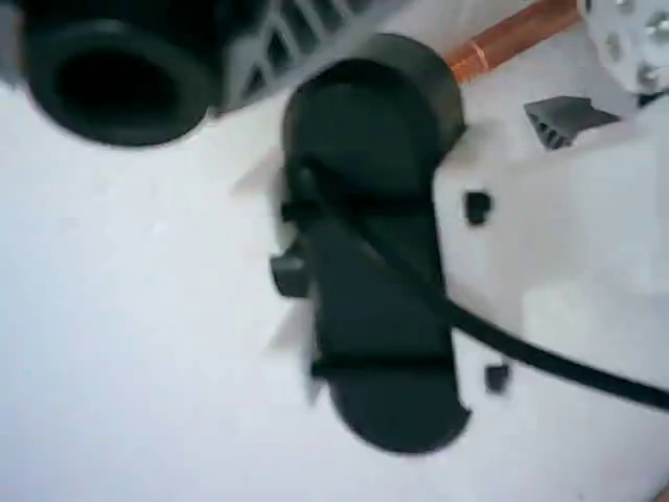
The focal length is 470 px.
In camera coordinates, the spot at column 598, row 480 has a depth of 22.0 cm.
